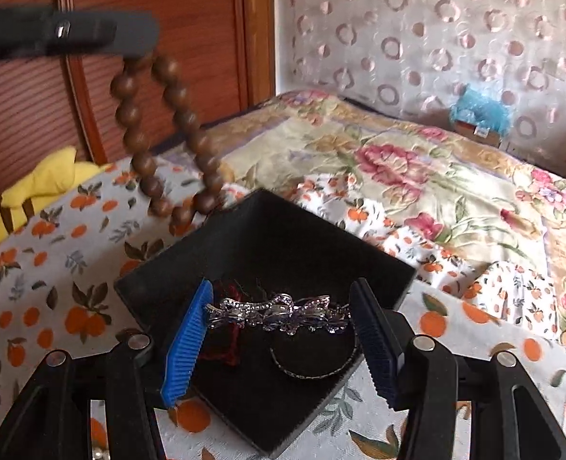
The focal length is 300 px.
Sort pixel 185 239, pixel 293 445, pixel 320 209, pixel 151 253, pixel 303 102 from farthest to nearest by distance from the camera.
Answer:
pixel 303 102 > pixel 320 209 > pixel 151 253 > pixel 185 239 > pixel 293 445

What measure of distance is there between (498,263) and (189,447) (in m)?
0.672

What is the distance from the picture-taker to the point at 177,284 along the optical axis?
0.628 ft

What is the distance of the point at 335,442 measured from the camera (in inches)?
5.34

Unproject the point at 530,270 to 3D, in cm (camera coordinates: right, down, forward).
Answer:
(59.9, 11.1, 52.7)

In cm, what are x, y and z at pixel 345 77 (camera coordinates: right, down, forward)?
(43.2, -103.6, 180.0)

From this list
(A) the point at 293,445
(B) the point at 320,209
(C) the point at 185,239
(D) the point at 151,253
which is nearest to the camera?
(A) the point at 293,445

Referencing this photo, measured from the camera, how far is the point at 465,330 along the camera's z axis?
0.586 feet

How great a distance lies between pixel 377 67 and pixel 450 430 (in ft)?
6.571

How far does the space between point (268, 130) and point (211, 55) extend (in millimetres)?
385

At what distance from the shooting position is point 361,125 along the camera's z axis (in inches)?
43.57

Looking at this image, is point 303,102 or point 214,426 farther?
point 303,102

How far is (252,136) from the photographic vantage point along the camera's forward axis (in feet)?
3.090

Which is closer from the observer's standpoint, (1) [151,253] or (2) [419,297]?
(2) [419,297]

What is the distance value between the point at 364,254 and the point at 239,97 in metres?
1.202

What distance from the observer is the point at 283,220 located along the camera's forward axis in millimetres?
211

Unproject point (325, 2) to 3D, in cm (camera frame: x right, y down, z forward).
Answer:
(28.4, -149.2, 152.0)

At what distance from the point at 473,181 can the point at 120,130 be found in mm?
1159

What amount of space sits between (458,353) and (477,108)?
5.772 feet

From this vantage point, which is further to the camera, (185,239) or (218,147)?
(218,147)

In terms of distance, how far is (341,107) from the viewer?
3.902 ft

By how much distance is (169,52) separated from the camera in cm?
81.6

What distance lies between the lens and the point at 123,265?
9.29 inches
